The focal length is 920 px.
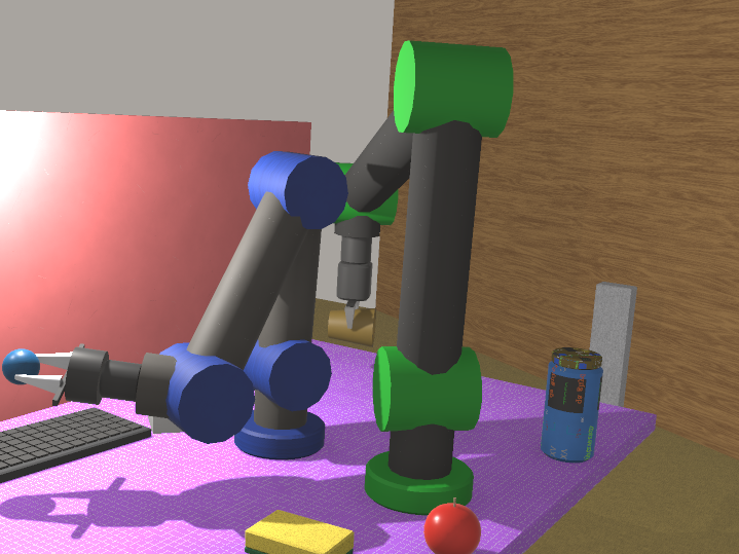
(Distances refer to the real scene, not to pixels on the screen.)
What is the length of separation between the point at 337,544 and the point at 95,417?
1.700ft

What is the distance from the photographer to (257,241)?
117.8 centimetres

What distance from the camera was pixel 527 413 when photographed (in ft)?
5.00

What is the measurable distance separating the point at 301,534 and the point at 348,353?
864 mm

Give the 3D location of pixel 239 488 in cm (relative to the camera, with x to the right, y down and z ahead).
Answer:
(-16.3, 26.6, 115.5)

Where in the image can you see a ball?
(20, 365)

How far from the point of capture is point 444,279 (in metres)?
1.08

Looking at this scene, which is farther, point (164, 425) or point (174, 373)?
point (164, 425)

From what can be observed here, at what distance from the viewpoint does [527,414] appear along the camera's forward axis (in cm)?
151.8

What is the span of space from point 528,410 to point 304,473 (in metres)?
0.48

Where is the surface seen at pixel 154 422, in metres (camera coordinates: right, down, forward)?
(-0.309, 0.210, 1.324)

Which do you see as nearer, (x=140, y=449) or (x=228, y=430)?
(x=228, y=430)

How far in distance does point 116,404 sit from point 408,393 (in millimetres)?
569

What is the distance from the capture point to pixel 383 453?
1.21 meters

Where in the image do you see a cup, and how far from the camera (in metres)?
(358, 330), 1.609 metres

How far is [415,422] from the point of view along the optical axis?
1111mm

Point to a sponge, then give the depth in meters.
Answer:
[299,543], 0.963 meters

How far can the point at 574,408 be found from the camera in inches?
50.92

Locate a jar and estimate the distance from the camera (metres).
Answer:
(571, 404), 1.293 metres

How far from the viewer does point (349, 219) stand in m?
1.57

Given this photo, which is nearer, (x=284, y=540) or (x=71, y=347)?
(x=284, y=540)
